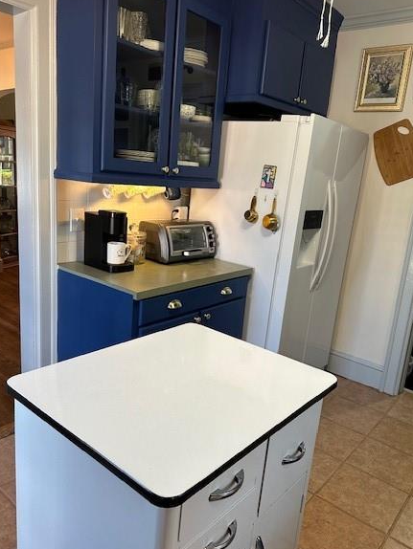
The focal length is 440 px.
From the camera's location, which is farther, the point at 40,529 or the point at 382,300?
the point at 382,300

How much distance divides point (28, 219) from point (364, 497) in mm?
2220

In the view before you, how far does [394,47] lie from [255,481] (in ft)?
9.70

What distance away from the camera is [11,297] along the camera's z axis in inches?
179

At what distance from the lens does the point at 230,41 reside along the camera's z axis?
101 inches

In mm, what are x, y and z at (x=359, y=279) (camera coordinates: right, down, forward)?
(1143, 40, 3321)

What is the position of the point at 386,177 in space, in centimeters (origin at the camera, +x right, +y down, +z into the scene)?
(124, -67, 309)

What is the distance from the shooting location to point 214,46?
8.26 feet

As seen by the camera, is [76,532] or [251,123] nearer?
[76,532]

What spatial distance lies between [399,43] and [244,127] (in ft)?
4.10

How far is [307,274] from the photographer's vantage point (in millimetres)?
2828

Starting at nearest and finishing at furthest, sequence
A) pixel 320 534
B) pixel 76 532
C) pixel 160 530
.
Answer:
pixel 160 530 → pixel 76 532 → pixel 320 534

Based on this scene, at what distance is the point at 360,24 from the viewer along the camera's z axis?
305 cm

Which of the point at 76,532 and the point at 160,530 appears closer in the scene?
the point at 160,530

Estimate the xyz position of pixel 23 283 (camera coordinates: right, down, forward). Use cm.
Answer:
(-103, 5, 247)

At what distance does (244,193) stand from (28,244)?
1.29 metres

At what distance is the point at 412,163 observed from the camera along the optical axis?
2.96 m

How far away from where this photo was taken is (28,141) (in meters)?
2.22

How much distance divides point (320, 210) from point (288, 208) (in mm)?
300

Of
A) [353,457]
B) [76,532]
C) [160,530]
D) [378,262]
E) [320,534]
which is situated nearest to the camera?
[160,530]

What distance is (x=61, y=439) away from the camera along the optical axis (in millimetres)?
1046

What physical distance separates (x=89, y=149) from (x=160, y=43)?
26.5 inches

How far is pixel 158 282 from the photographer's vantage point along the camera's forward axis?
226cm
